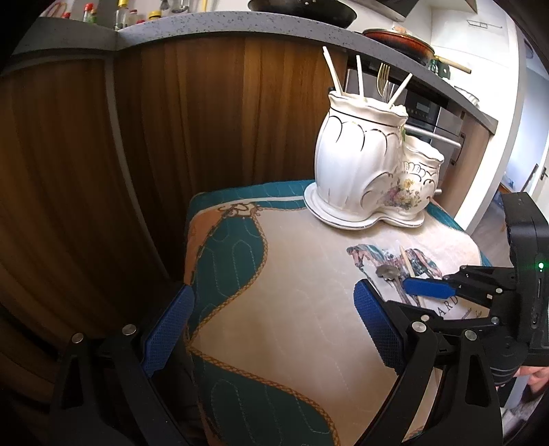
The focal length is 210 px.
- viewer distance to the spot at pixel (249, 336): 148 mm
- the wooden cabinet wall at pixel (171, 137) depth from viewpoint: 351 mm
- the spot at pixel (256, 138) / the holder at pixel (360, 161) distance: 285 mm
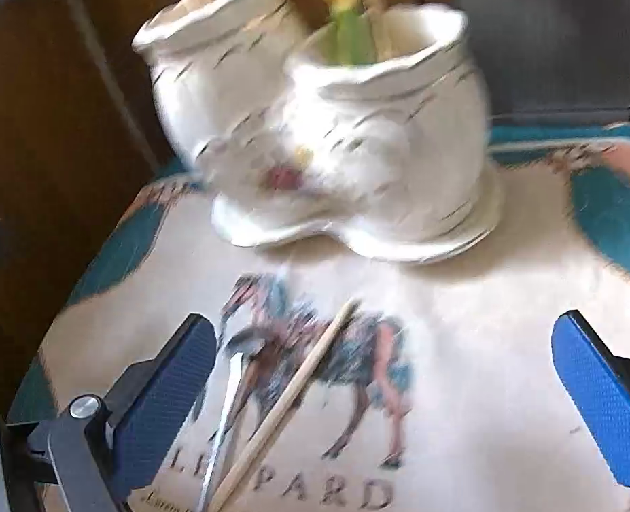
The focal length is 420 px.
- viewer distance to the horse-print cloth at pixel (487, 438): 152 mm
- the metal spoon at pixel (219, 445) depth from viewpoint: 191 mm
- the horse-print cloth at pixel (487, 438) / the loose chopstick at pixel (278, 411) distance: 96 mm
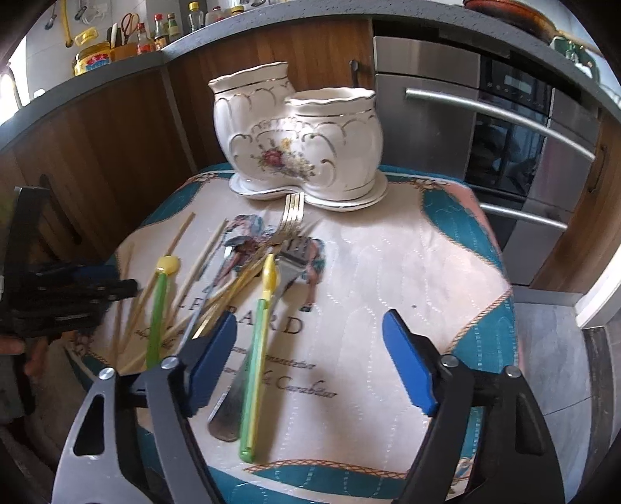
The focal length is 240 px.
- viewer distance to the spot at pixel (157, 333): 150 mm
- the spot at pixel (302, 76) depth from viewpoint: 365 mm
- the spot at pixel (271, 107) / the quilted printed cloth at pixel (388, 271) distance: 177 mm
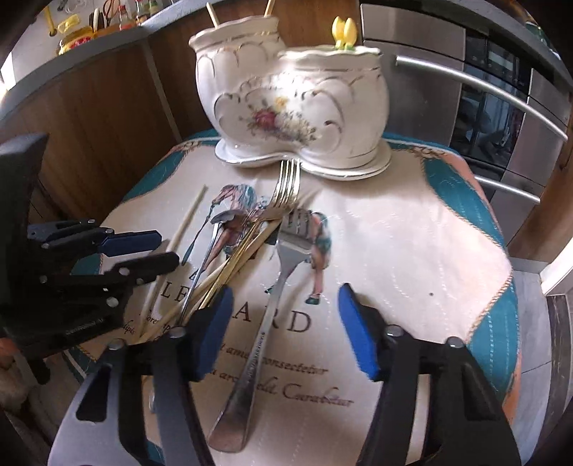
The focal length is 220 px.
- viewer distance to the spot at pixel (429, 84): 270 mm
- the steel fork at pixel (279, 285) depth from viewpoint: 140 mm
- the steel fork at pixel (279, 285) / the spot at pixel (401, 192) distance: 134 mm
